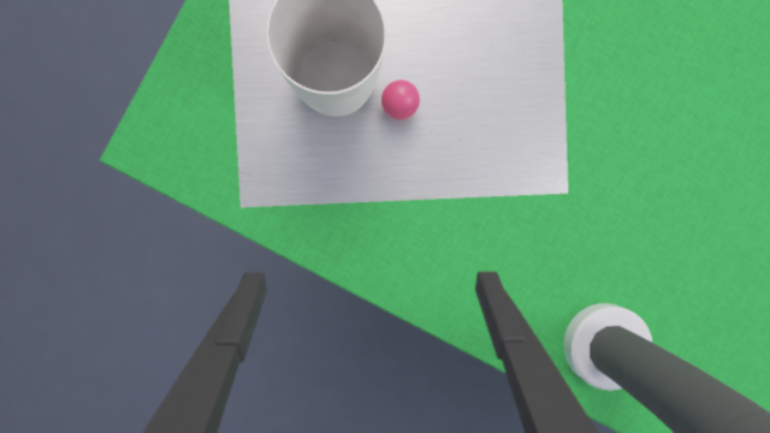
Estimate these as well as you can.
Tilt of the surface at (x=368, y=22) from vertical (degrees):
2
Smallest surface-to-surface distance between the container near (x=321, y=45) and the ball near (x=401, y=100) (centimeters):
1.0
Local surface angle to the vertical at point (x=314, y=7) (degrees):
2
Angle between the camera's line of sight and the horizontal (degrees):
86
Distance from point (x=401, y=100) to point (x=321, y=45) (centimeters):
10.9
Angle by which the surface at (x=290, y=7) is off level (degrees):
89
